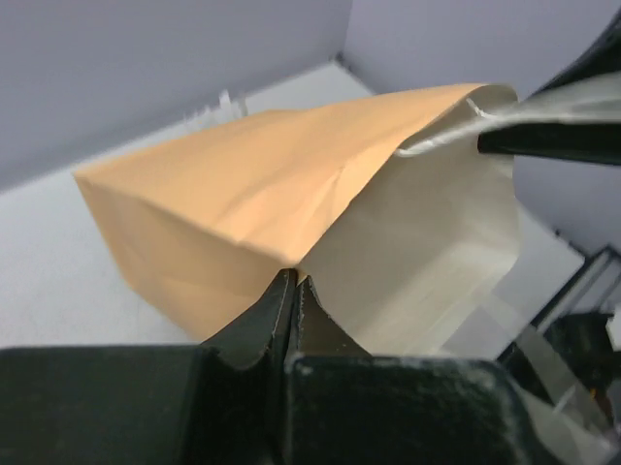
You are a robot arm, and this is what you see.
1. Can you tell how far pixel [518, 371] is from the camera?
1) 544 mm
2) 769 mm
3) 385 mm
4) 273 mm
1) 544 mm
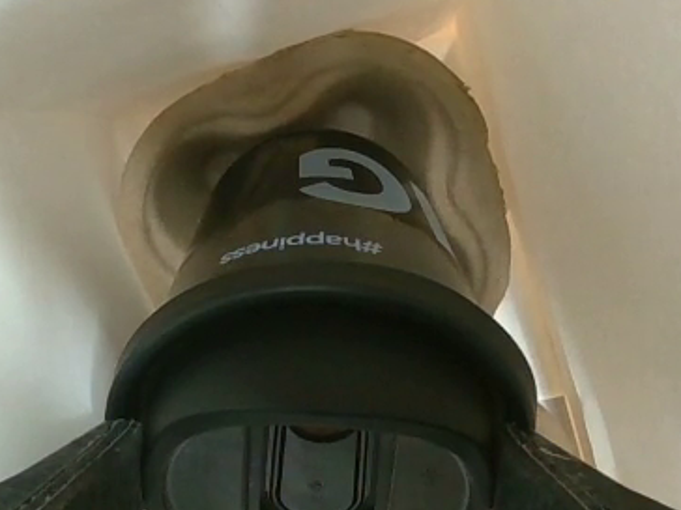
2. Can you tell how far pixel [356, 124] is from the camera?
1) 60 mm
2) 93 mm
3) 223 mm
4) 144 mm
3) 223 mm
